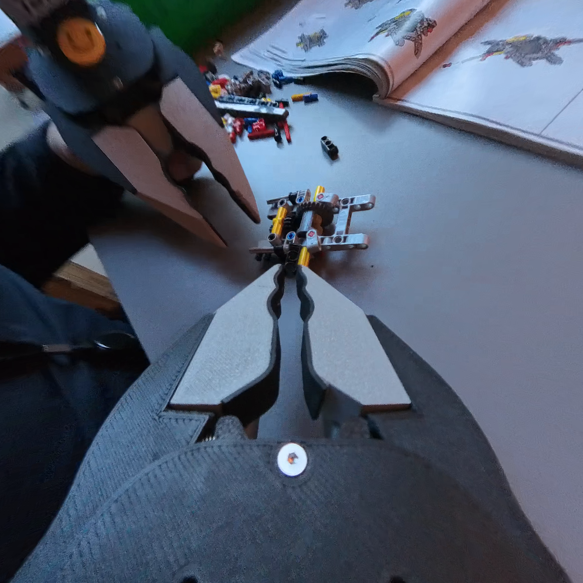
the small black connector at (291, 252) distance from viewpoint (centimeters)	15.5
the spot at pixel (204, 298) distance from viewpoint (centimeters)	20.4
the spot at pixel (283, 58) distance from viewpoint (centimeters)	31.3
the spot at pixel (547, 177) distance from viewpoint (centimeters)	16.3
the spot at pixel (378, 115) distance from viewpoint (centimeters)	23.1
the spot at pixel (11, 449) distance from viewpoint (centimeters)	14.2
